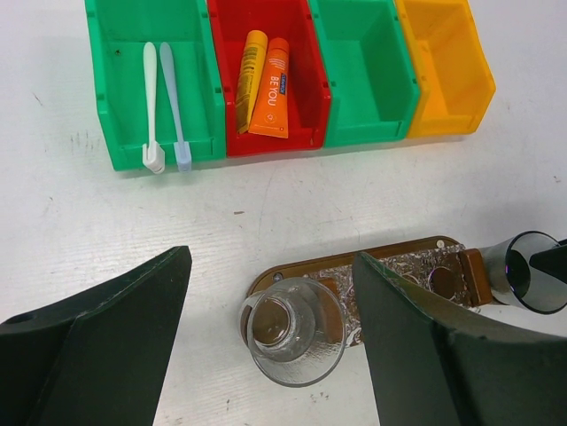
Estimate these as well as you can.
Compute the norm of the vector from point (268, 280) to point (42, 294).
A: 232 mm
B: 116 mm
A: 232 mm
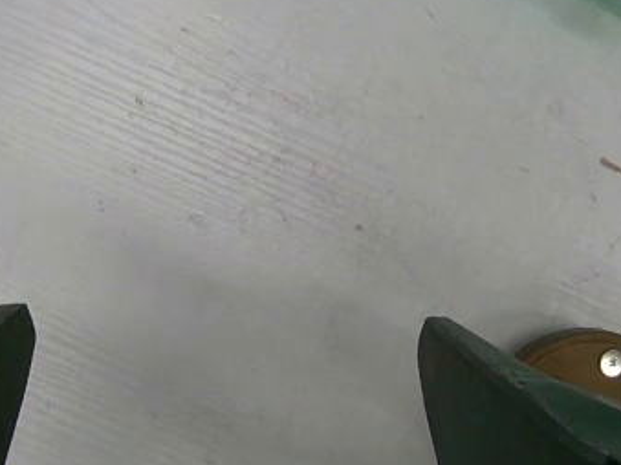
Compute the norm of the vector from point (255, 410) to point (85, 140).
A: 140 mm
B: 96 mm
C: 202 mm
A: 140 mm
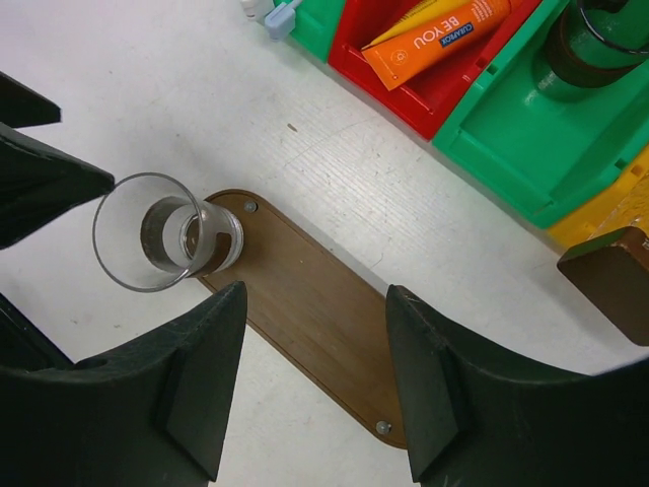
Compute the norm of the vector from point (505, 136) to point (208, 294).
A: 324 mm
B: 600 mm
A: 324 mm
